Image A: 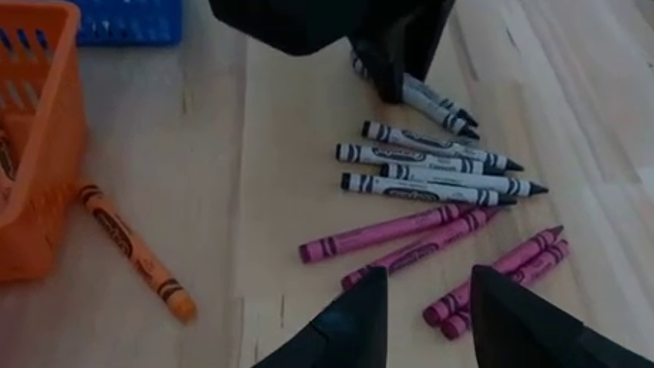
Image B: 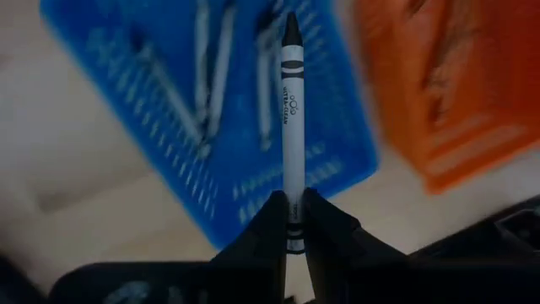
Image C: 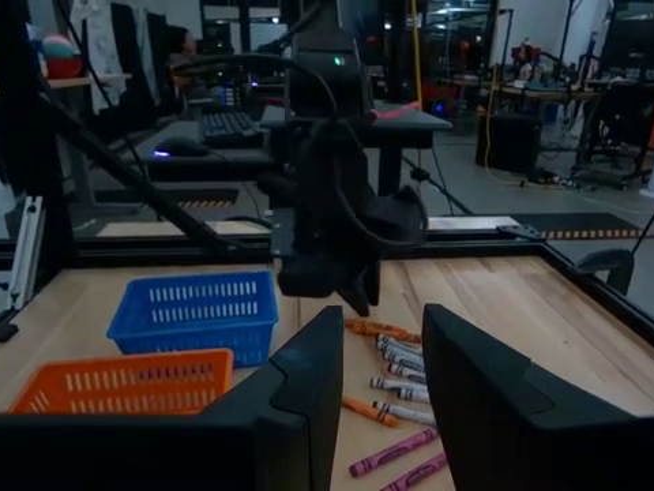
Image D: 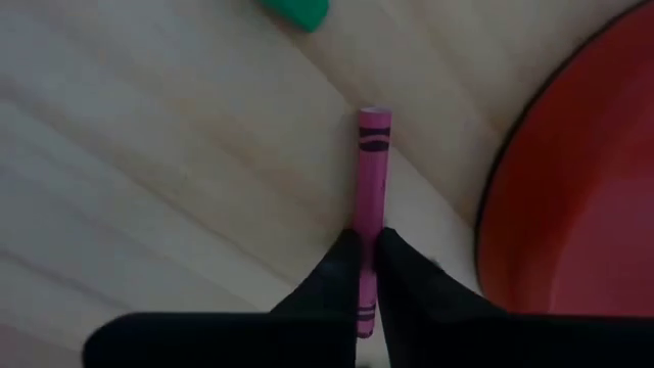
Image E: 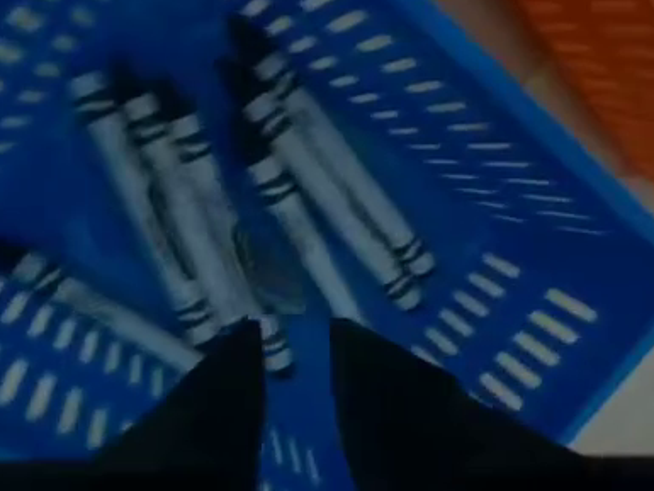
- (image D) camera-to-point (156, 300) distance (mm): 100
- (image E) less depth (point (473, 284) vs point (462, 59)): point (462, 59)
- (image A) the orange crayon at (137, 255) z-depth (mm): 198
